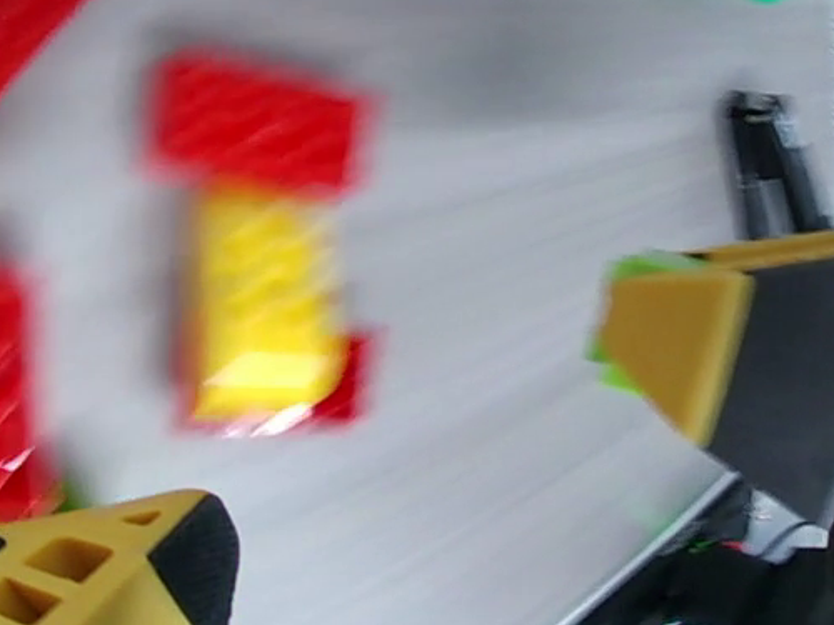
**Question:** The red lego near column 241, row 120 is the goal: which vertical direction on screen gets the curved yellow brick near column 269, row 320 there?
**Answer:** up

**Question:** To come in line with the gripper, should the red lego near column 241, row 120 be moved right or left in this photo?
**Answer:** right

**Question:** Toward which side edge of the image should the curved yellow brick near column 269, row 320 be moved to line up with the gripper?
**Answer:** right

